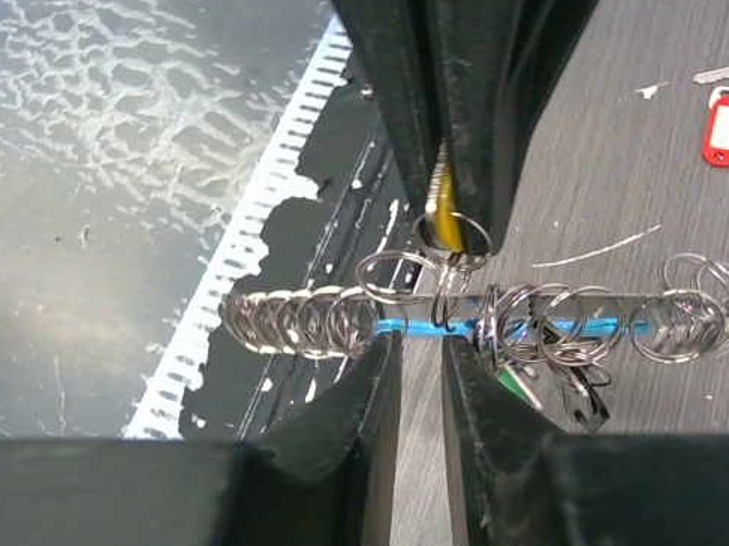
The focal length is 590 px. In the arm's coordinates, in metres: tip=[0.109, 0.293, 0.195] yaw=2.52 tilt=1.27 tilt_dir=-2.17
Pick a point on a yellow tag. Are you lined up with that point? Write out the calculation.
Yellow tag: at (445, 223)
Going straight down, the gripper lands at: (452, 439)
Error right in the image ≈ 0.008 m
Error up in the image ≈ 0.014 m
Image right, in the arm's axes = (cos(yaw), sin(yaw)) = (cos(2.52), sin(2.52)) = (-0.813, 0.582)
Image up, in the arm's axes = (-sin(yaw), cos(yaw)) = (-0.582, -0.813)
Move = error right × image right + error up × image up = 0.008 × (-0.813, 0.582) + 0.014 × (-0.582, -0.813) = (-0.015, -0.007) m
Goal = tip + move = (0.109, 0.293) + (-0.015, -0.007) = (0.094, 0.286) m
Distance to move = √((-0.015)² + (-0.007)²) = 0.017 m
Lined up (within 0.02 m)? 0.017 < 0.02, so yes
